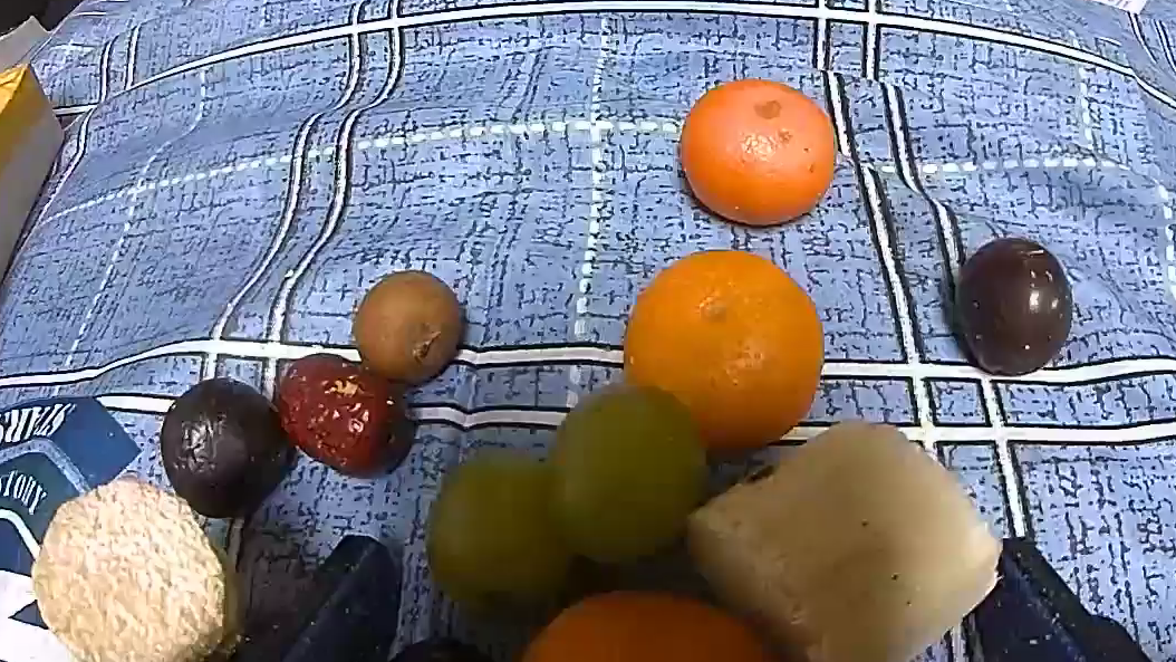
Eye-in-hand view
Mirror the photo across its vertical centre line. From the dark passion fruit @ (1012, 306), which way is the dark wrinkled fruit @ (220, 445) now, left or right?
A. left
B. right
B
Reading the image from its left edge, does the dark wrinkled fruit @ (220, 445) come later than the dark passion fruit @ (1012, 306)?
A. yes
B. no
B
If a visual-servo error is the pale cut block @ (848, 557)'s pixel position minus the red date's, does the x part of that error point right or left?
A. left
B. right
B
If the camera photo were rotated 360 degrees, which side of the red date would the mandarin @ (759, 152) appear on: left or right?
A. right
B. left
A
Viewed upside down, would the pale cut block @ (848, 557) look lower in the photo than the small brown fruit @ (410, 325)?
A. yes
B. no
B
